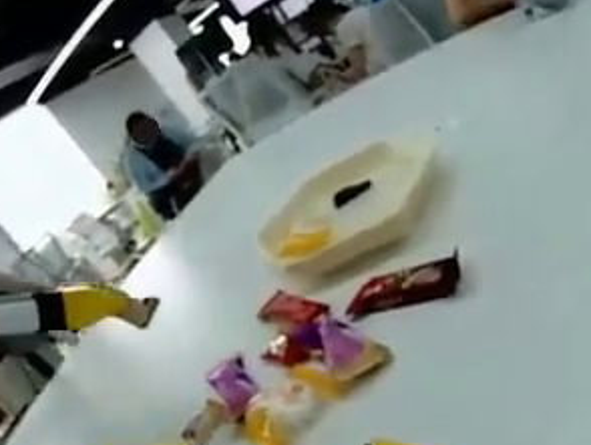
Does the camera see the spot at pixel column 525, row 141 from a shorter distance than the spot at pixel column 390, row 47?

yes

When you look at this photo, can you tell me which of the two, the spot at pixel column 338, row 391 or the spot at pixel column 260, row 43, is positioned farther away from the camera that took it?

spot at pixel column 260, row 43

The spot at pixel column 189, row 186 vs the spot at pixel column 326, row 335: is the first one farther from the camera?

yes

Say the depth of the spot at pixel column 234, row 103. Measure in meters.

2.08

Next, the distance between the spot at pixel column 260, row 43 and the spot at pixel column 525, row 141. Measure in meters.

1.86

